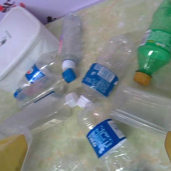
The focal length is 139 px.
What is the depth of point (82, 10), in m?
0.46
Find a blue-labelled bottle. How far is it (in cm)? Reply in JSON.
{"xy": [104, 136], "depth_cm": 21.5}
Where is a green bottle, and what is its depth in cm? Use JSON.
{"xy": [161, 37], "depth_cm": 23.3}
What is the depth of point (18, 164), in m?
0.09
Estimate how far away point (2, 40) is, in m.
0.42
